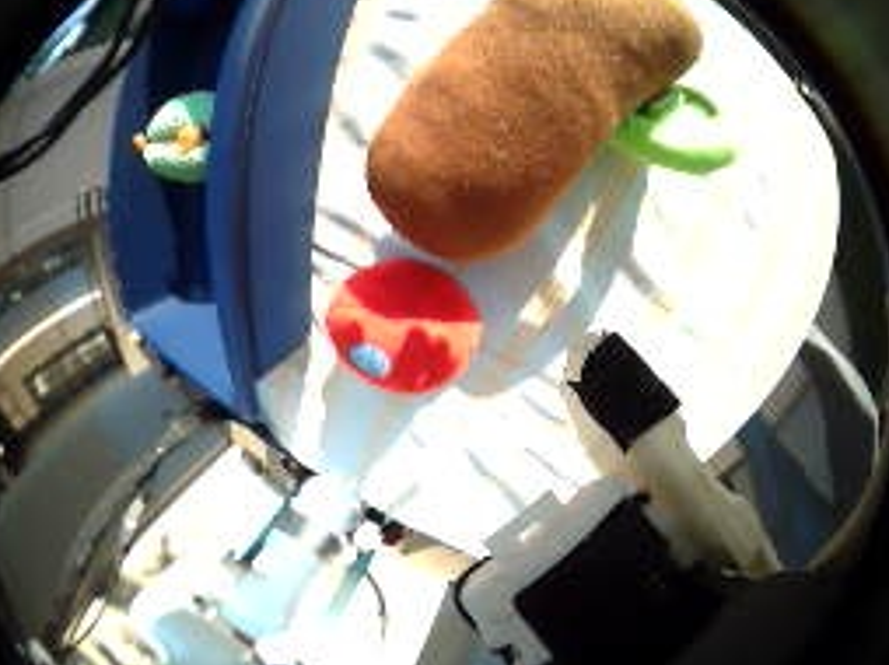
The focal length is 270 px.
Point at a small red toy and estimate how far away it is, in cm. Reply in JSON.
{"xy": [404, 320], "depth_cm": 12.3}
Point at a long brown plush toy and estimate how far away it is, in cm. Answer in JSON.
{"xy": [491, 127], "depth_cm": 6.1}
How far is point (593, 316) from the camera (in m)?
0.14
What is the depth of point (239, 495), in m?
2.51
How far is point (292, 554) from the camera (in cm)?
29.9
